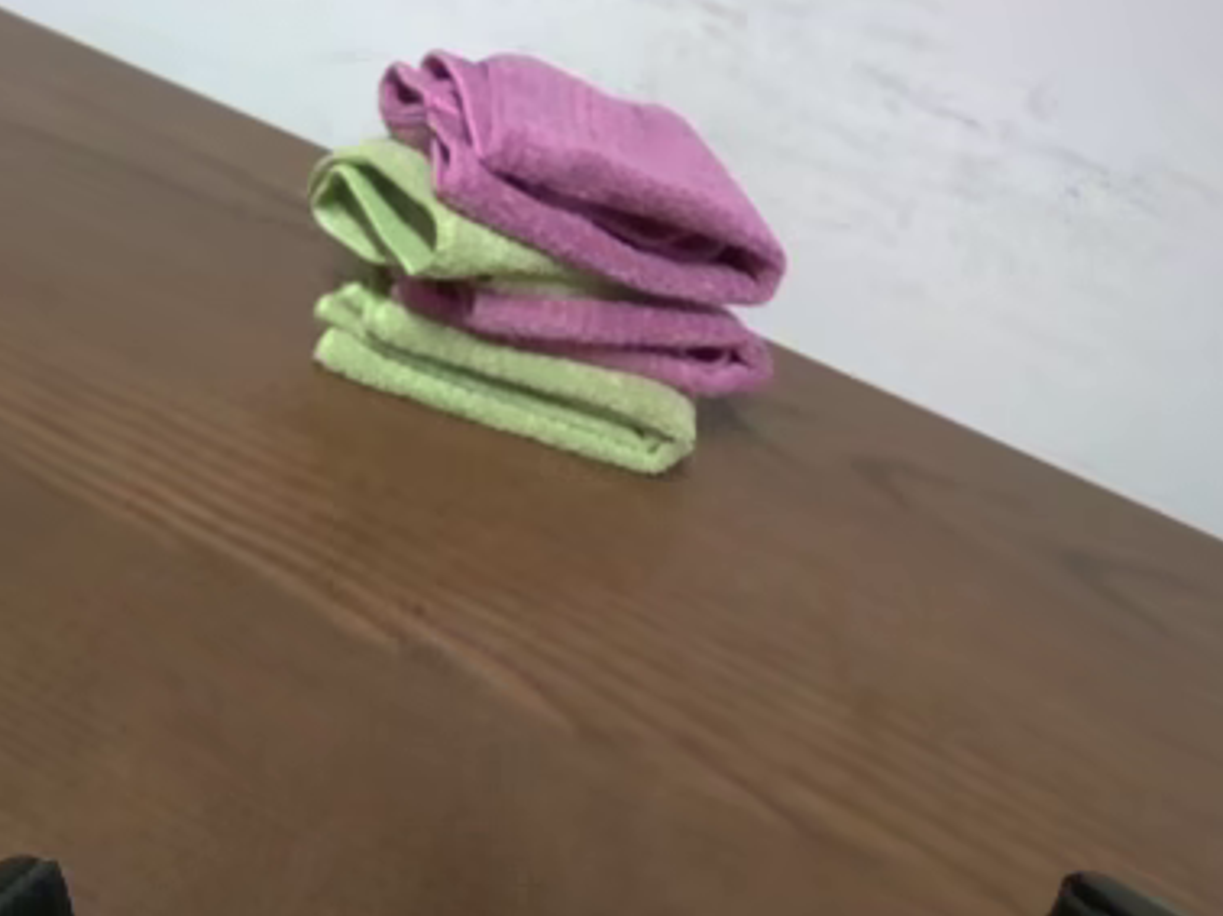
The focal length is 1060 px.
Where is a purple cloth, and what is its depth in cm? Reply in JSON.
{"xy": [574, 169], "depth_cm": 38.5}
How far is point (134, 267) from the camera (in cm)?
46.1
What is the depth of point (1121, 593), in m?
0.506
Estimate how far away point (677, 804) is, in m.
0.319
